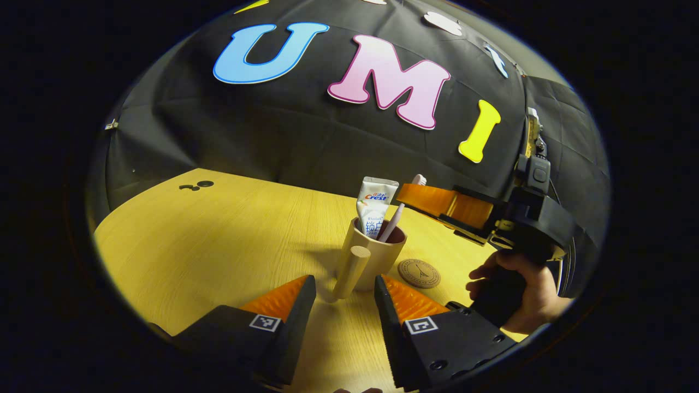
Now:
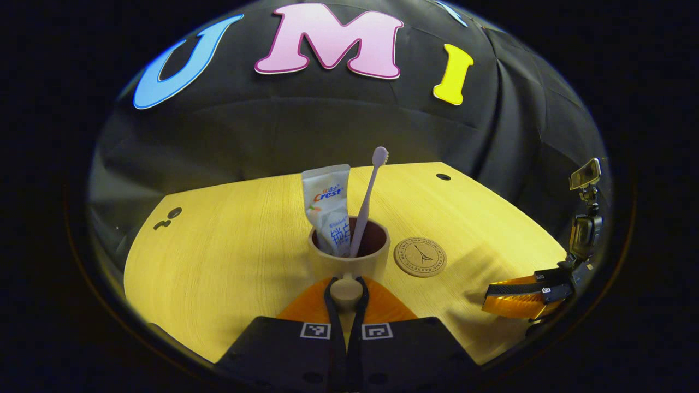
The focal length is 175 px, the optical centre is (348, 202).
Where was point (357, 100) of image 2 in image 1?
[395, 142]
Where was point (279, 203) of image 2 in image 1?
[308, 208]
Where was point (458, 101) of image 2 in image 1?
[478, 159]
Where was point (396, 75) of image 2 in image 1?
[432, 127]
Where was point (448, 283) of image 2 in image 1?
[439, 297]
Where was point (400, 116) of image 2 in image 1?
[425, 163]
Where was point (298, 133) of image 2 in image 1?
[341, 156]
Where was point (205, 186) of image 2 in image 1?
[240, 174]
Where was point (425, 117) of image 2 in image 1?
[445, 168]
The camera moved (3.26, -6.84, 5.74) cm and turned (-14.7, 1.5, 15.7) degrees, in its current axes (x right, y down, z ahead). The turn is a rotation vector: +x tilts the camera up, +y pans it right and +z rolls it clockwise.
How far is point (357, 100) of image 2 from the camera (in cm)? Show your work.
Match in image 1: (395, 142)
Lens distortion: too large to triangulate
Depth by eye ≈ 36.8 cm
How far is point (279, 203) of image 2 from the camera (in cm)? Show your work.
Match in image 1: (308, 208)
Lens distortion: small
With the camera's turn undone = (308, 208) rotated by (14.7, -1.5, -15.7) degrees = (299, 175)
Parallax in y = 175 - 203 = -28 px
Pixels from centre = 175 - 202 = -27 px
Depth = (focal length · move down - pixels from centre · move ahead) / parallax = (175 · (-6.84) - (-27) · 5.74) / (-28) = (-1197 - (-154.98)) / (-28) = -1042.02 / (-28) = 37.2 cm
